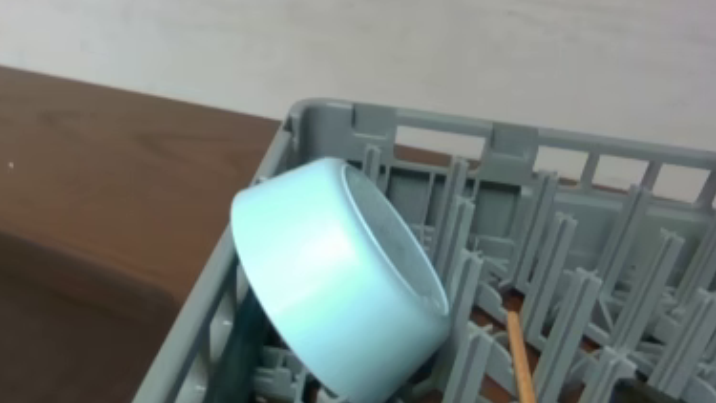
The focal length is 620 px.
Range to the surface at (382, 262)?

about 24.5 cm

Where along the depth axis is the surface at (178, 295), counting from the camera?

about 38.2 cm

Which is the closer of the two, the surface at (25, 304) or the surface at (478, 230)?

the surface at (25, 304)

How far into the scene is the surface at (617, 300), counting from the camera?

about 41.1 cm

Distance from the surface at (482, 216) to the surface at (466, 216)?

about 5.5 cm

From the surface at (382, 262), how far is the surface at (617, 300)?

about 22.9 cm

The surface at (482, 216) is how far from the camera?

about 45.4 cm

Report the point-to-point distance between the surface at (478, 230) and the surface at (25, 304).

about 30.6 cm

